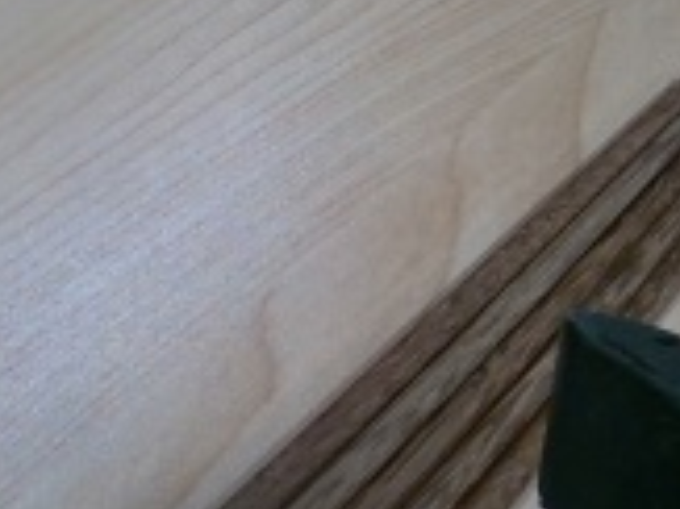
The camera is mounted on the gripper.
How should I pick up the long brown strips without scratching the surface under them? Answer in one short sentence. Lift them straight up rather than dragging them across the surface.
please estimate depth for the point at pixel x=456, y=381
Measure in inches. 6.0 in
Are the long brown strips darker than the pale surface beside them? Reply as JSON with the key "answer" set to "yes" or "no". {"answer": "yes"}
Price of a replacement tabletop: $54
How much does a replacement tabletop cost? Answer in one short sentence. A replacement tabletop costs $54.
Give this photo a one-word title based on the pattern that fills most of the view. Woodgrain
